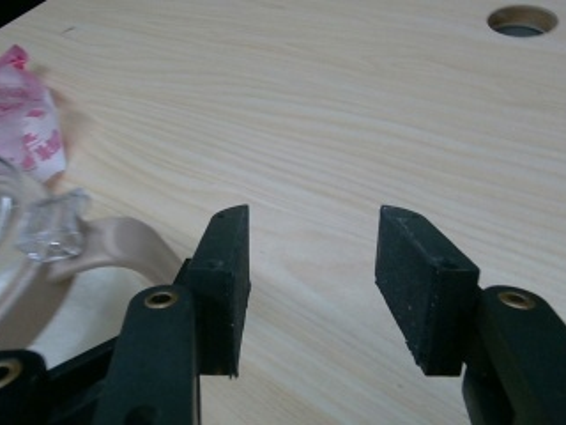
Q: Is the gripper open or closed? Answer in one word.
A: Open
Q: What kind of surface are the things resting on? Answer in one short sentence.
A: They are on a light wood-grain tabletop.
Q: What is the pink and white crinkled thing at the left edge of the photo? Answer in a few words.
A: A crumpled plastic wrapper or bag
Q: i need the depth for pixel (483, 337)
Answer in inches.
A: 2.6 inches
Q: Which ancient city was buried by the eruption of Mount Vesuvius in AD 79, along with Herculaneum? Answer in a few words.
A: Pompeii
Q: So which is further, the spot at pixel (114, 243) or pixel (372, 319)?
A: pixel (372, 319)
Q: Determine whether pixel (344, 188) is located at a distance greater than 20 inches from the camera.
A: no
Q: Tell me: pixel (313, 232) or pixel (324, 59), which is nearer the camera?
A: pixel (313, 232)
